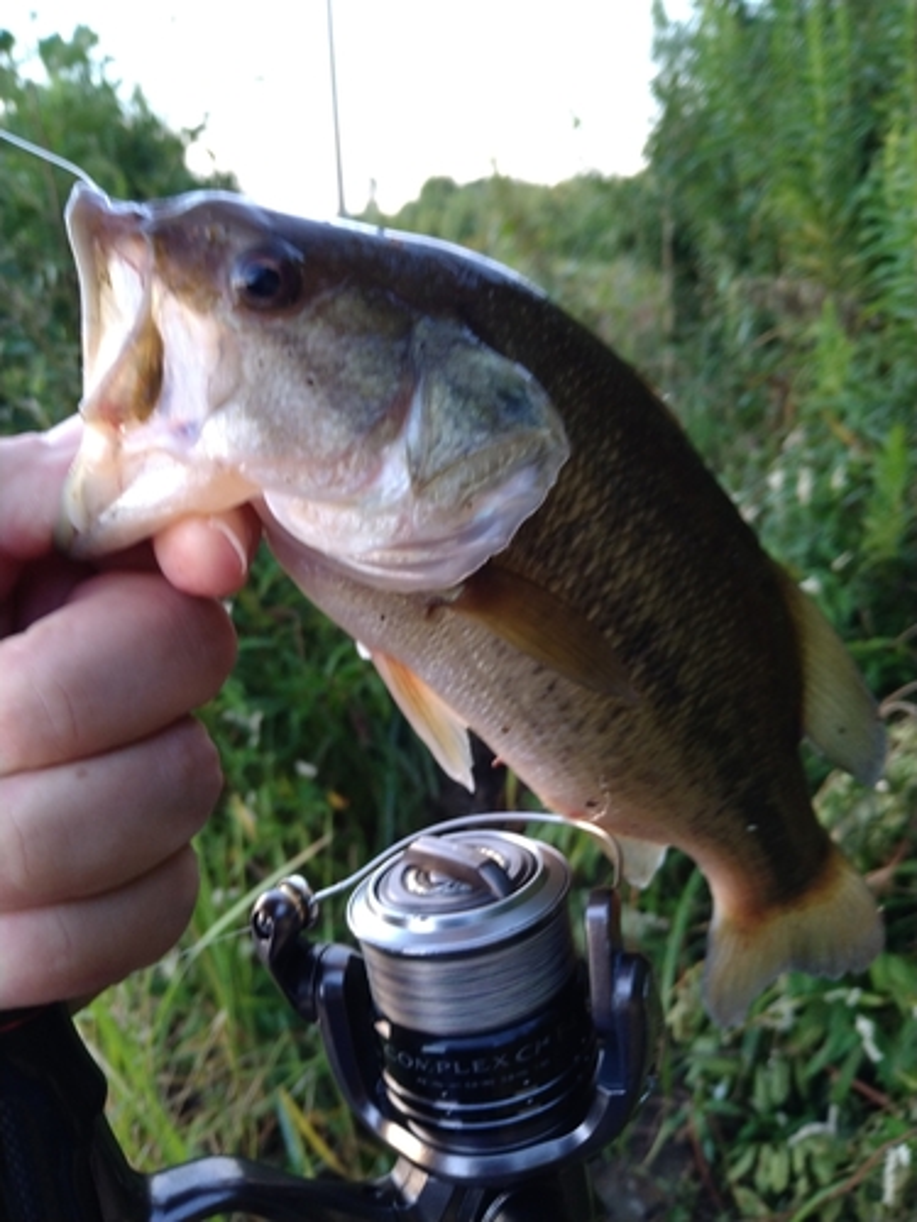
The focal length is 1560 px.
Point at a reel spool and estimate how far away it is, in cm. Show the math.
Location: (475, 988)
Edge pixels: (451, 837), (504, 1147)
Size in the image = √((504 - 451)² + (1147 - 837)²) = 314 px
Real size ≈ 5.9 cm
Distance = focal length × real size / size in the image = 1560 × 5.9 / 314 = 29.3 cm
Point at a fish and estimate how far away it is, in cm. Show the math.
Location: (487, 543)
Edge pixels: (77, 184), (876, 910)
Size in the image = √((876 - 77)² + (910 - 184)²) = 1080 px
Real size ≈ 20.5 cm
Distance = focal length × real size / size in the image = 1560 × 20.5 / 1080 = 29.6 cm
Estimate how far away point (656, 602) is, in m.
0.32
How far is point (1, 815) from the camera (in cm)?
25.3
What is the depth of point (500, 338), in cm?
29.3
